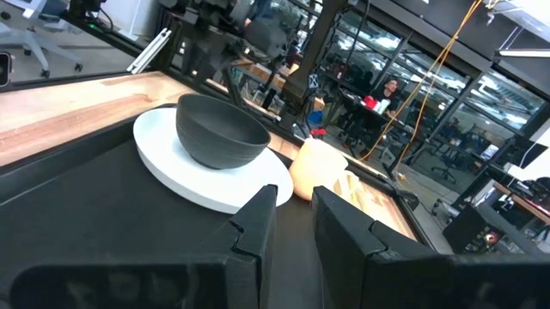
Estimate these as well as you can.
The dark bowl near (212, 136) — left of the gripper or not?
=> yes
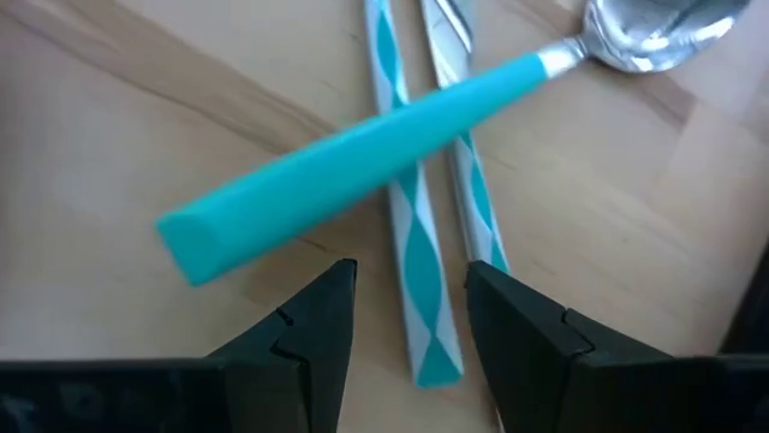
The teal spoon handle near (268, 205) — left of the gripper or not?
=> yes
